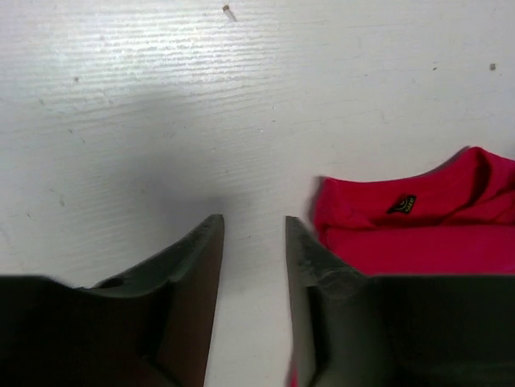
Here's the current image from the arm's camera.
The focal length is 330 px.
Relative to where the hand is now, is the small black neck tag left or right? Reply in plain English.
That's right.
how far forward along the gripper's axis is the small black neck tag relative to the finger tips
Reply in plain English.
0.063 meters along the approach axis.
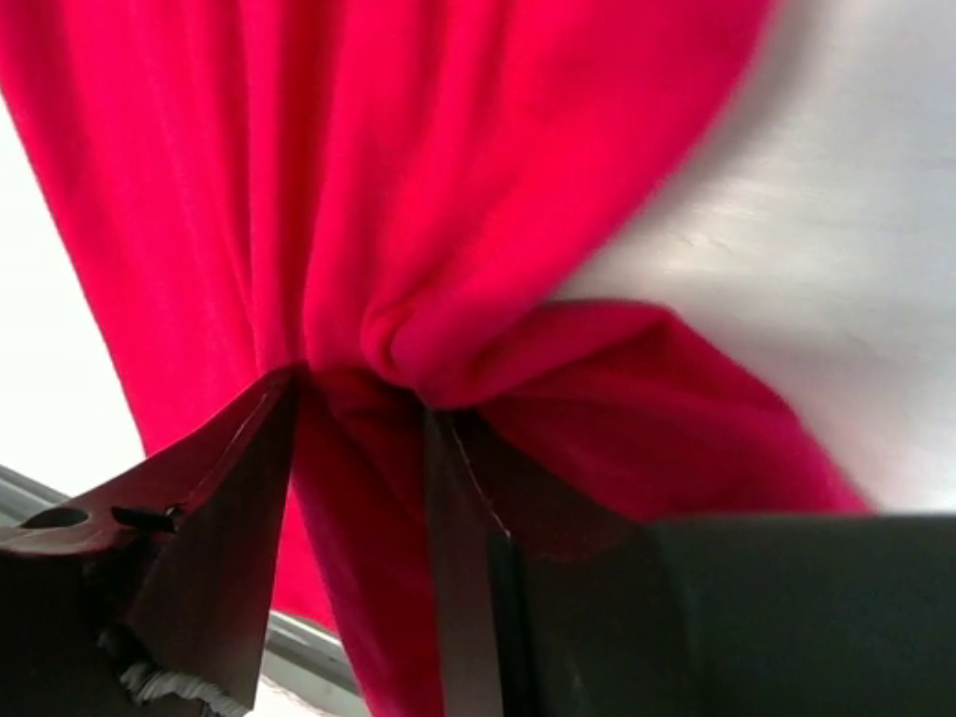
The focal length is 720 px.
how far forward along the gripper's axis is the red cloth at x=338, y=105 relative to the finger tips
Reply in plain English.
0.021 meters along the approach axis.
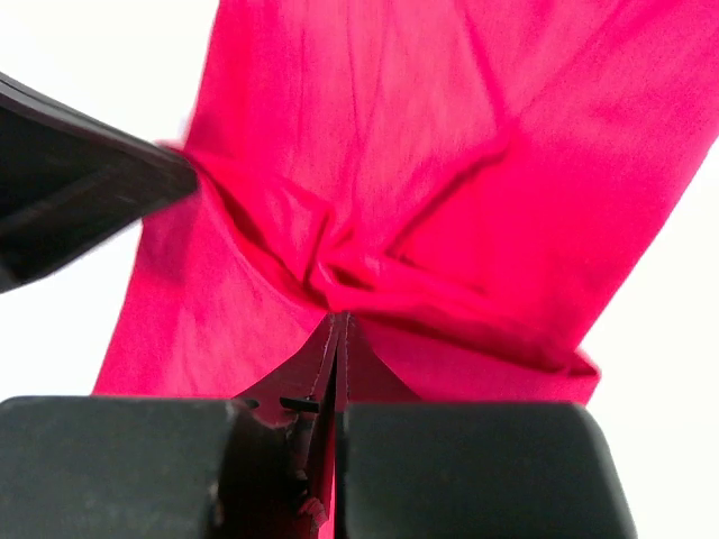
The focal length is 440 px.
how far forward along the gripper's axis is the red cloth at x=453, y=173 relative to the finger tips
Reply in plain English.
0.044 meters along the approach axis.
